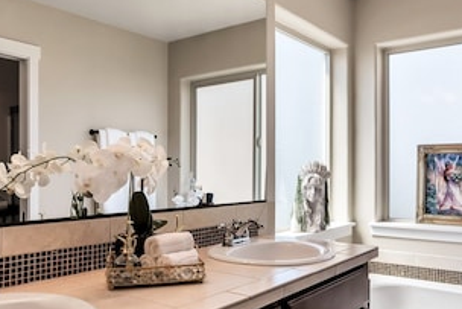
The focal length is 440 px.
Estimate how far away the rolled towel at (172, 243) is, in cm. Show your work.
Endpoints: (144, 249), (193, 238)
Real size ≈ 14.5 cm
Apparent size = √((193 − 144)² + (249 − 238)²) = 50 px
Distance from the camera = focal length × real size / apparent size = 440 × 14.5 / 50 = 127.6 cm
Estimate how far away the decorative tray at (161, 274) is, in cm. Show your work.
Endpoints: (105, 278), (205, 270)
Real size ≈ 27.2 cm
Apparent size = √((205 − 105)² + (278 − 270)²) = 100 px
Distance from the camera = focal length × real size / apparent size = 440 × 27.2 / 100 = 119.7 cm
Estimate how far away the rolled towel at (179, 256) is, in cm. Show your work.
Endpoints: (157, 263), (199, 255)
Real size ≈ 12.1 cm
Apparent size = √((199 − 157)² + (263 − 255)²) = 43 px
Distance from the camera = focal length × real size / apparent size = 440 × 12.1 / 43 = 123.8 cm
